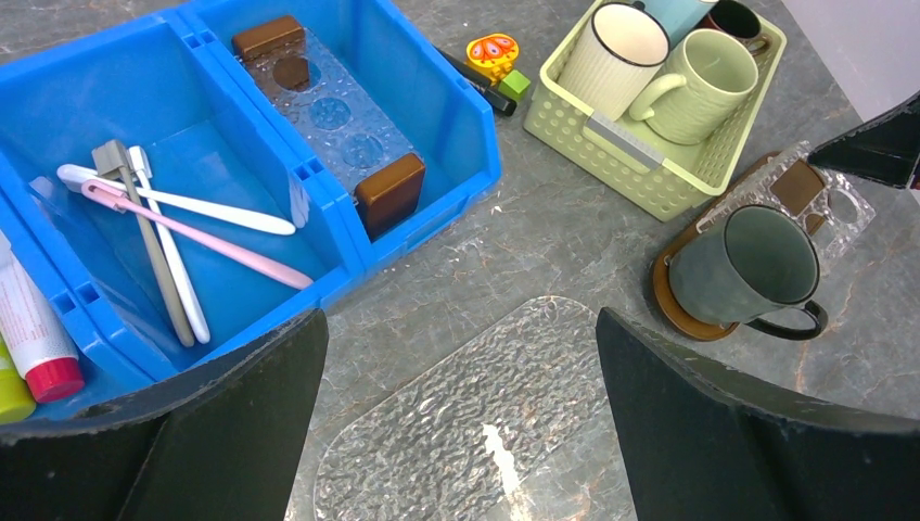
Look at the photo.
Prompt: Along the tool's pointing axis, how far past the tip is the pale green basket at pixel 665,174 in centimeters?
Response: 26.7

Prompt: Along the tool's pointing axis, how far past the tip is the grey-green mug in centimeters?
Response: 19.8

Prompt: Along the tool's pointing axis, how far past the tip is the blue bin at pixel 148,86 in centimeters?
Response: 26.4

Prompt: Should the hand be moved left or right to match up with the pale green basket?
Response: right

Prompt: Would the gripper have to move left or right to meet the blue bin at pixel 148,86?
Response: left

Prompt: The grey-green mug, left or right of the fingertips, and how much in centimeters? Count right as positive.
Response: 27.1

